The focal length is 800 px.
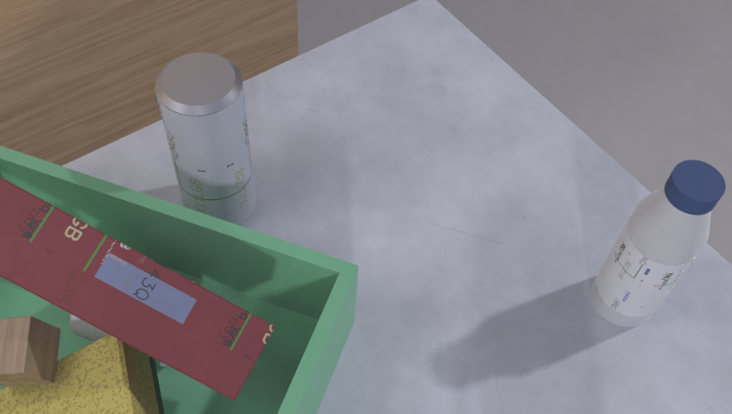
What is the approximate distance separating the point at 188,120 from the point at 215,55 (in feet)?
0.159

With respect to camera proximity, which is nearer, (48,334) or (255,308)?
(48,334)

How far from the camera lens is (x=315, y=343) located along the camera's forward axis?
45.3 centimetres

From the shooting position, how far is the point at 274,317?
54.0 centimetres

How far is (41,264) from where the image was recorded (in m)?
0.418

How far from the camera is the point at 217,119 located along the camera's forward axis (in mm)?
482

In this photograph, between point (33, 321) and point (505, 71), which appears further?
point (505, 71)

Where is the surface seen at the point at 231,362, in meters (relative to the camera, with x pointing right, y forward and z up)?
(-0.072, 0.428, -0.084)

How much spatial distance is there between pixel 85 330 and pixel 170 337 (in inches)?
3.77

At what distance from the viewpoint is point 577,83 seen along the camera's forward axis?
1.947 metres

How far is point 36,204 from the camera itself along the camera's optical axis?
0.424 m

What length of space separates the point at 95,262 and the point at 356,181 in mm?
239

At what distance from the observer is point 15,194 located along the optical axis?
0.423 meters

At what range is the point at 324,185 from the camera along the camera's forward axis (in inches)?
24.03

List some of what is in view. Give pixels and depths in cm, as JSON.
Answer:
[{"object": "bottle", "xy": [658, 244], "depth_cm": 47.4}, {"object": "can", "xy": [208, 134], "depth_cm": 49.0}, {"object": "block", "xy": [28, 351], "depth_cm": 42.6}]

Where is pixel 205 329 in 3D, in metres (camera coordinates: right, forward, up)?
(-0.087, 0.429, -0.066)

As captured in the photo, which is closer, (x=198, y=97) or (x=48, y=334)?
(x=48, y=334)

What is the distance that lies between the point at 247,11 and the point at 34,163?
1.677ft
